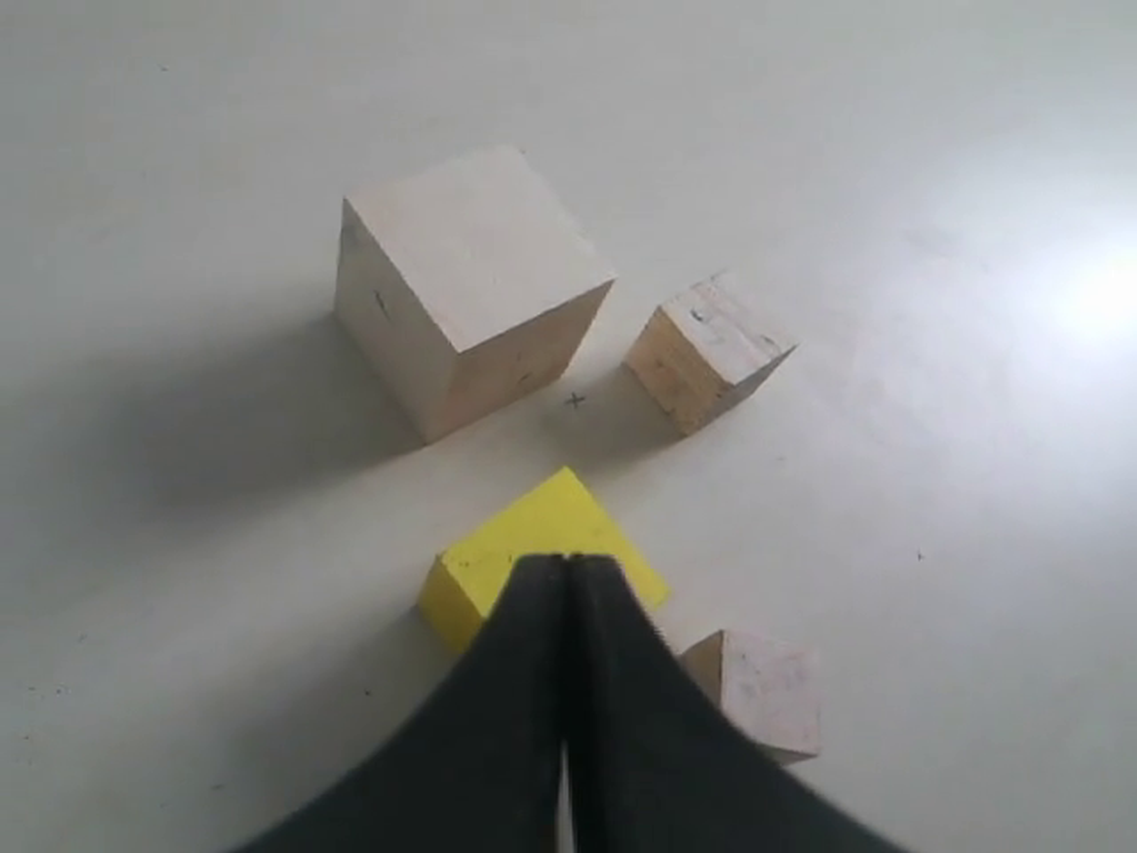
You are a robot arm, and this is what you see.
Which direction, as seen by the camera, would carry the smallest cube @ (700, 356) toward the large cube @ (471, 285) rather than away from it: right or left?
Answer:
Left
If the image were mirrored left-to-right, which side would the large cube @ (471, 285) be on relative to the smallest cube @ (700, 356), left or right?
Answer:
Right
